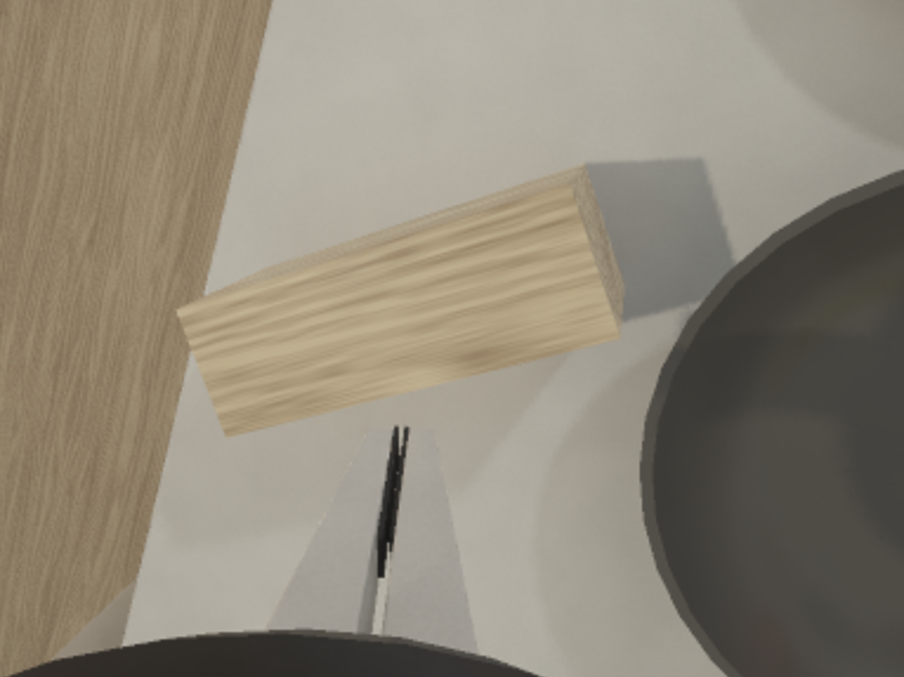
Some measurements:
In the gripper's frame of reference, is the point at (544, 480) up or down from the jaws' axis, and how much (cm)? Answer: 6 centimetres down
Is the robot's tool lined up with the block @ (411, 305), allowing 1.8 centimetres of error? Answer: yes
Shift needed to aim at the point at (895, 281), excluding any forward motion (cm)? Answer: 12 centimetres to the right / 1 centimetre up
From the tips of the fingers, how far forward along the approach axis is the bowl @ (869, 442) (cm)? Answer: 5 centimetres
